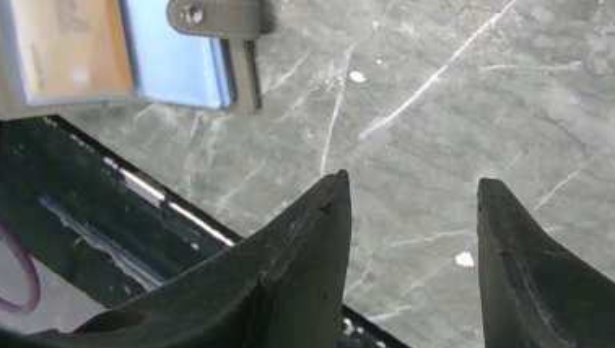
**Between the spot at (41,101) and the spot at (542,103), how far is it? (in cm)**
27.6 centimeters

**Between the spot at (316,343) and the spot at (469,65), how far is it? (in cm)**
22.3 centimeters

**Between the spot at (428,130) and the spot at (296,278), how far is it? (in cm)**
24.9 centimeters

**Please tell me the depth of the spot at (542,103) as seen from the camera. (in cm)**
29.8 centimeters

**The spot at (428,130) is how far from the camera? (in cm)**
33.6 centimeters

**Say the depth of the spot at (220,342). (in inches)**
2.7 inches

